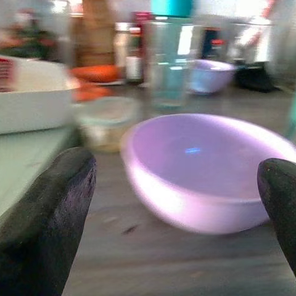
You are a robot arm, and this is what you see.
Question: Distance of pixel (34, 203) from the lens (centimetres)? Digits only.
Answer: 6.5

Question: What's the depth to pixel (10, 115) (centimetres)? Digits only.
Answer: 28.8

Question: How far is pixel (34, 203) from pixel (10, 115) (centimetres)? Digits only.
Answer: 26.1

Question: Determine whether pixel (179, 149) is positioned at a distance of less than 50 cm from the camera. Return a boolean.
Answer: true

